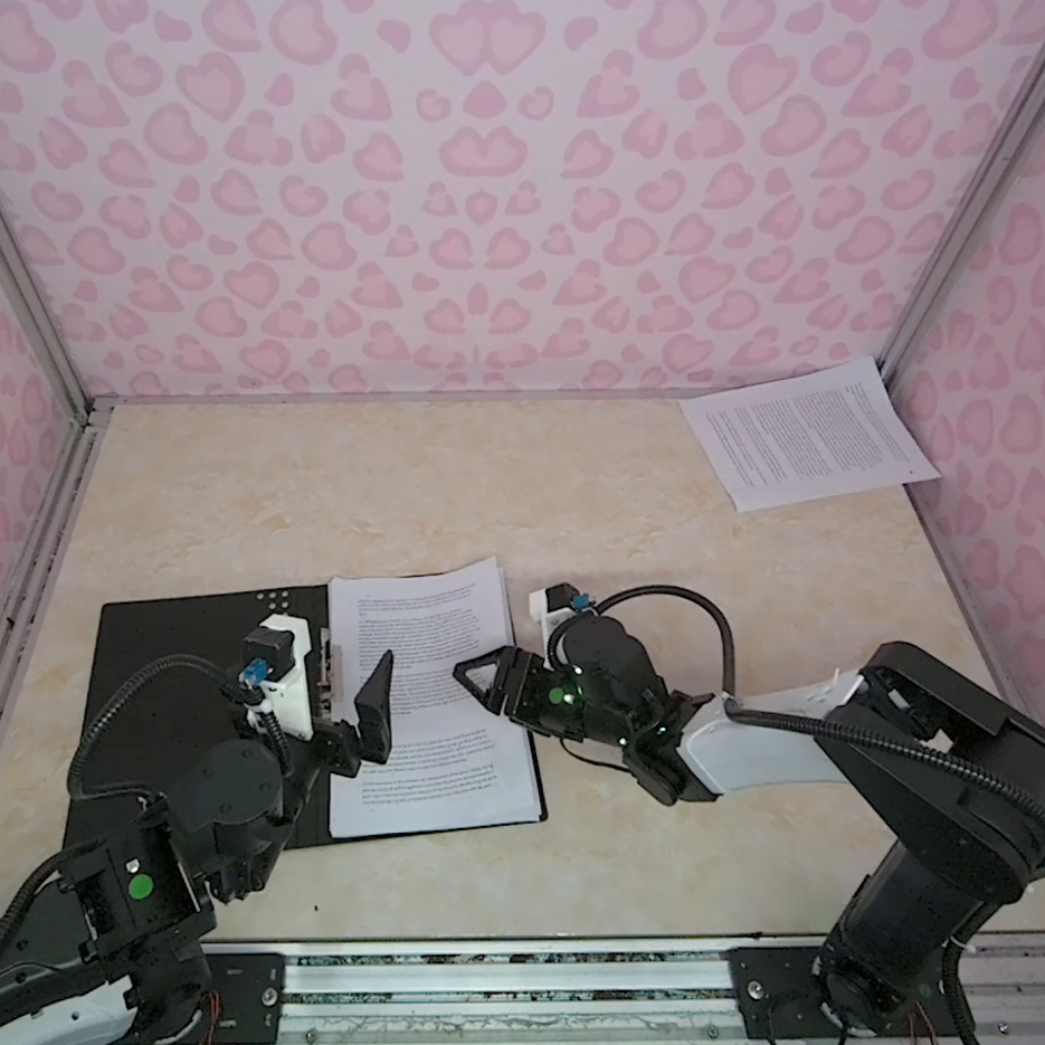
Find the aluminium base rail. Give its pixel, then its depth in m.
(1017, 990), 0.762 m
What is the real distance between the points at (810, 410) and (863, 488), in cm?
14.2
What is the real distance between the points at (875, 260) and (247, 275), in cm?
82.7
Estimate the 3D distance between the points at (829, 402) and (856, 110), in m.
0.431
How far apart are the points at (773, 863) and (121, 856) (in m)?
0.620
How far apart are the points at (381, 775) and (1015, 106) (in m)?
1.012
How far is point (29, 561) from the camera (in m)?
1.113
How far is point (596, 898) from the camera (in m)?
0.808
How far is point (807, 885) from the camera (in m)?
0.812
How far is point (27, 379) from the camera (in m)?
1.149
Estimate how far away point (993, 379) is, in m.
1.036
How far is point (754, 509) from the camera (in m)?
1.110
